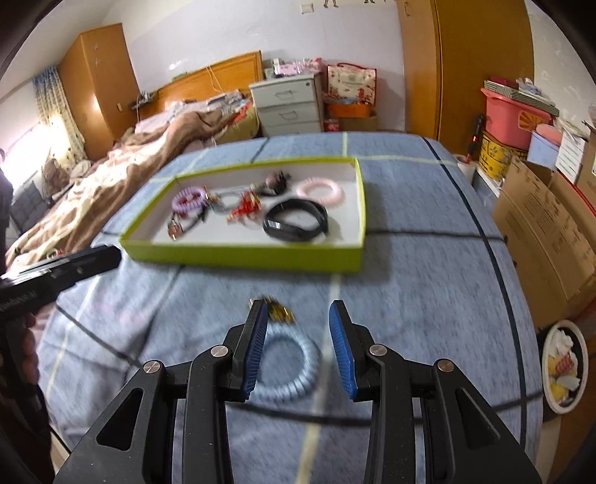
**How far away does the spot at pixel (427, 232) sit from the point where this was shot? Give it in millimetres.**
About 195 millimetres.

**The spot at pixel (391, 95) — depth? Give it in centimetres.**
About 131.7 centimetres.

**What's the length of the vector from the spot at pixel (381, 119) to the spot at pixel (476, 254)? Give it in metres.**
About 1.731 metres.

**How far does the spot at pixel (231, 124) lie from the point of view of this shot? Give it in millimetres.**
About 1105 millimetres.

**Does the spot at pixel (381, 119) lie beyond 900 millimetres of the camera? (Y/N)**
Y.

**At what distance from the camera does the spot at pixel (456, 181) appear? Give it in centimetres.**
About 24.6 centimetres.

